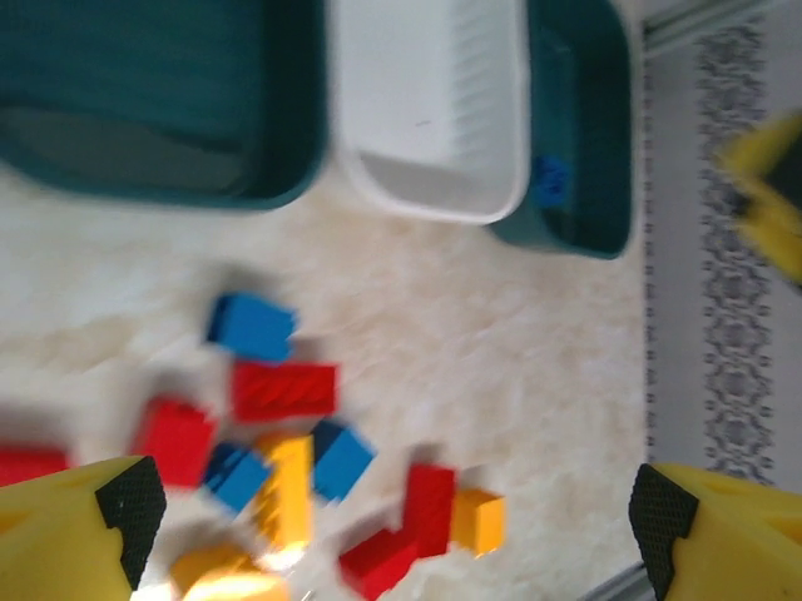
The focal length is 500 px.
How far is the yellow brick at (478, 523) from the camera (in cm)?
36.9
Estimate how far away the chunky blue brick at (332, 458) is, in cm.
29.5
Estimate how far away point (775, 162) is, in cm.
23.2
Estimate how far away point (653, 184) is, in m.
0.686
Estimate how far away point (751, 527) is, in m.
0.066
